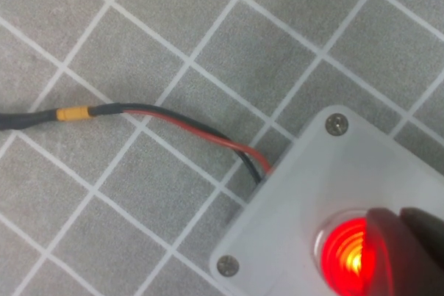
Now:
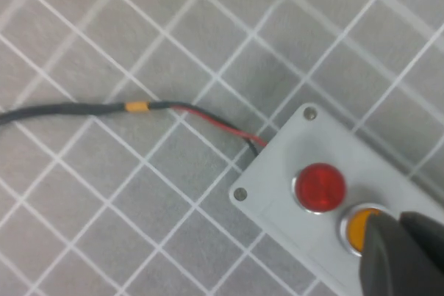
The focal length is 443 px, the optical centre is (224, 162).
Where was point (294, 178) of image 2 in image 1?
[318, 234]
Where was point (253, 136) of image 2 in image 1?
[250, 148]
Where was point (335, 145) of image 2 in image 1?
[385, 171]
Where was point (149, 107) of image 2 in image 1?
[93, 113]
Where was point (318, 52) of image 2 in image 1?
[339, 13]
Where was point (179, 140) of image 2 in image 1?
[142, 158]
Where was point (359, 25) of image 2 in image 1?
out of view
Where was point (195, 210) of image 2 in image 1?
[173, 256]
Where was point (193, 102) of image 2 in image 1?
[158, 101]
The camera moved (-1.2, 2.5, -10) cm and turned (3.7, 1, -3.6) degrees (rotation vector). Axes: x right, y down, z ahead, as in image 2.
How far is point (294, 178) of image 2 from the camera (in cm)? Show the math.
Match in image 1: (318, 234)
Lens distortion: small
Without the rotation = (318, 234) rotated by (-3.7, -1, 3.6) degrees = (305, 269)
Shift in y = 269 - 178 = 91 px
Pixels from centre = 269 - 162 = 107 px
Depth = (focal length * move down - pixels from centre * move ahead) / shift = (443 * 2.5 - 107 * (-10)) / 91 = (1107.5 - (-1070)) / 91 = 2177.5 / 91 = 23.9 cm
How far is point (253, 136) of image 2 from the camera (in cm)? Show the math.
Match in image 1: (250, 148)
Lens distortion: small
Without the rotation = (250, 148) rotated by (-3.7, -1, 3.6) degrees = (242, 178)
Shift in y = 178 - 136 = 42 px
Pixels from centre = 178 - 162 = 16 px
Depth = (focal length * move down - pixels from centre * move ahead) / shift = (443 * 2.5 - 16 * (-10)) / 42 = (1107.5 - (-160)) / 42 = 1267.5 / 42 = 30.2 cm
